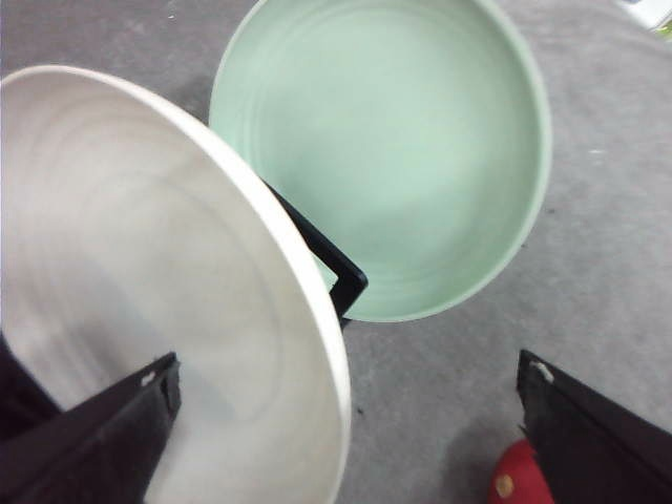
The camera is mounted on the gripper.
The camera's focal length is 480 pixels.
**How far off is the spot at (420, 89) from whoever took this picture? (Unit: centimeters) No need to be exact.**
28

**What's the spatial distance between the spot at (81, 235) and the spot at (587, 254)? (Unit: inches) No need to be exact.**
16

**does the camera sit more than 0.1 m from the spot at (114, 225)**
Yes.

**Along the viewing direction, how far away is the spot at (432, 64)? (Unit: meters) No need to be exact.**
0.28

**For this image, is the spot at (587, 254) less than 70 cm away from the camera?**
Yes.

